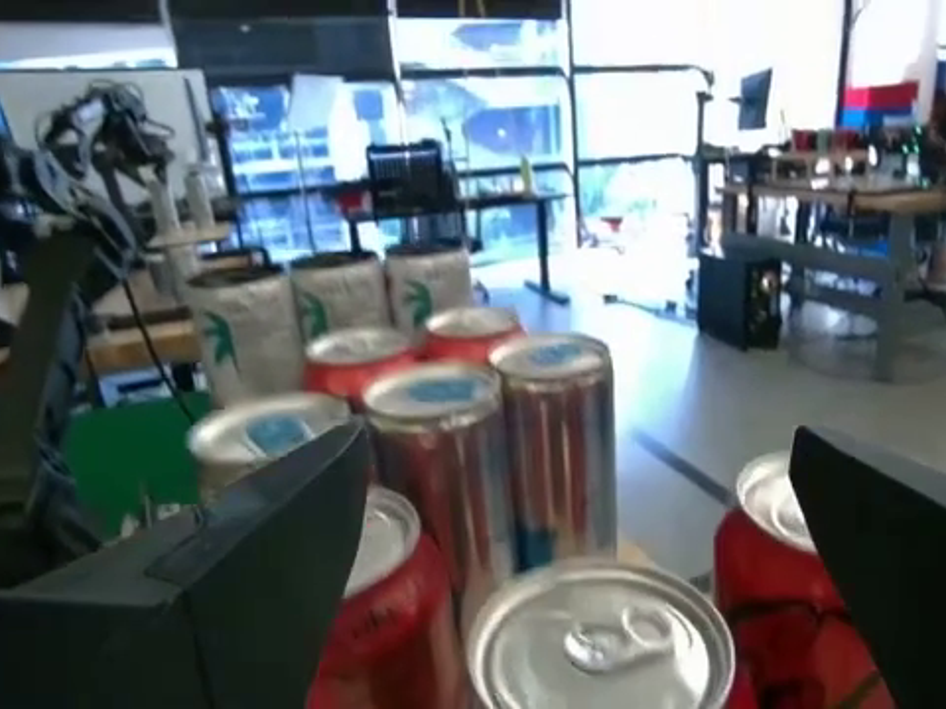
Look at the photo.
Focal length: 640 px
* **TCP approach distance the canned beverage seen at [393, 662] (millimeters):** 25
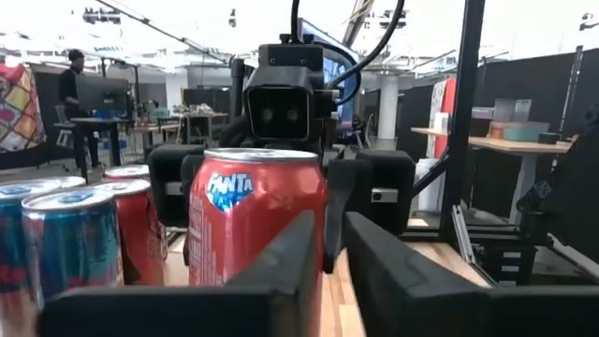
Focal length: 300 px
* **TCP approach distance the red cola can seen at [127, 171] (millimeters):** 226
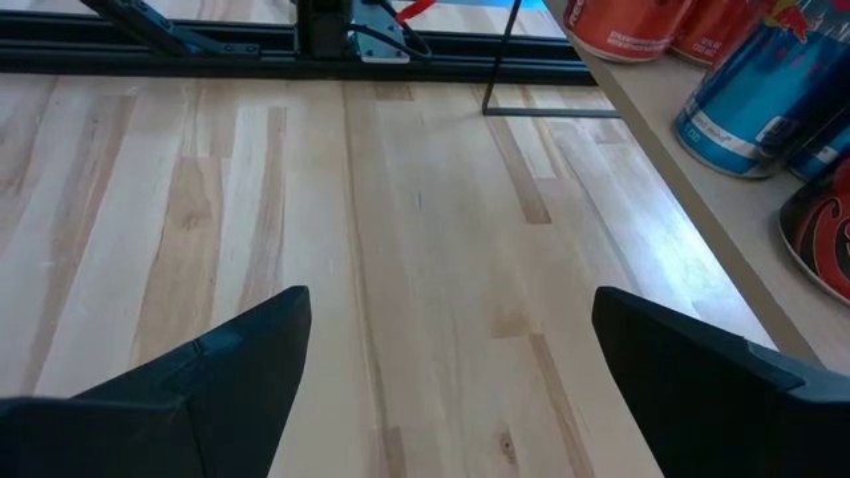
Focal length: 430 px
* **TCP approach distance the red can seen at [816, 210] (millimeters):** 58
